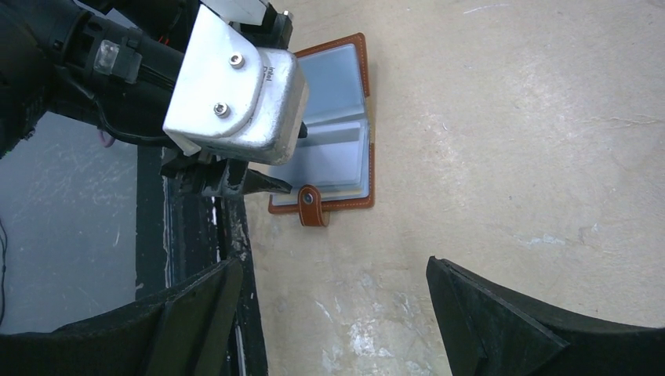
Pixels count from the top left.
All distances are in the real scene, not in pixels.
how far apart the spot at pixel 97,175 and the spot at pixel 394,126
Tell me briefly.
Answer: Somewhere around 40.0 centimeters.
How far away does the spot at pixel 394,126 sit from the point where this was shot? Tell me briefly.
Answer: Roughly 29.8 centimeters from the viewpoint.
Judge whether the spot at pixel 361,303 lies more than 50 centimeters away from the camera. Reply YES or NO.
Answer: NO
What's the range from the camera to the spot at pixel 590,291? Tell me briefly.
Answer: 21.0 centimeters from the camera.
